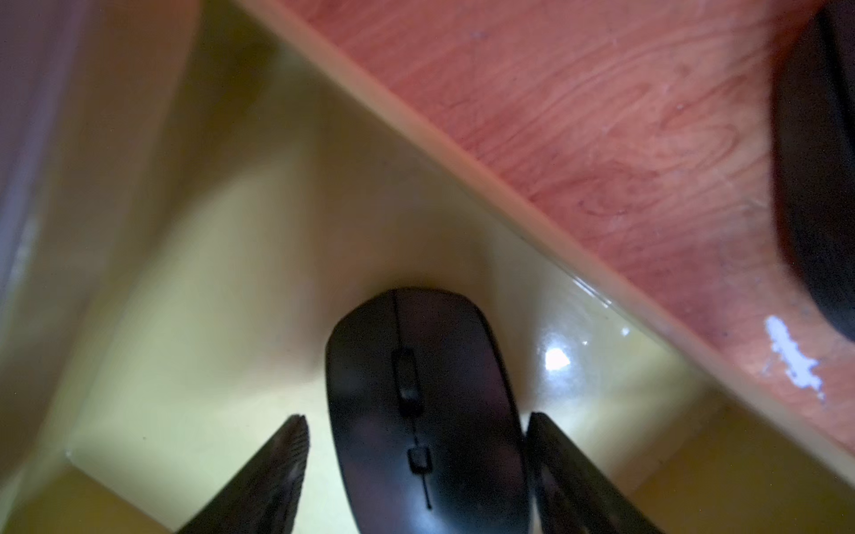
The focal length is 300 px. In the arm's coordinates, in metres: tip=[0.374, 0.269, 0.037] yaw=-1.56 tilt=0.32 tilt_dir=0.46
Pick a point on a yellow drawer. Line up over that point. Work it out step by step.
Yellow drawer: pixel (195, 324)
Going straight down, the gripper lands at: (421, 432)
Gap right in the picture ≈ -0.093 m
Gap up in the picture ≈ 0.023 m
Picture right, in the arm's axes = (cos(yaw), sin(yaw)) = (cos(-1.56), sin(-1.56)) = (0.011, -1.000)
Picture up, in the arm's axes = (-sin(yaw), cos(yaw)) = (1.000, 0.011)
Move = gap right × picture right + gap up × picture up = -0.093 × (0.011, -1.000) + 0.023 × (1.000, 0.011) = (0.022, 0.093) m
Target = tip + move = (0.374, 0.269) + (0.022, 0.093) = (0.396, 0.362) m
Distance to move = √(0.022² + 0.093²) = 0.096 m
Lined up already (within 0.02 m)? 0.096 ≥ 0.02, so no
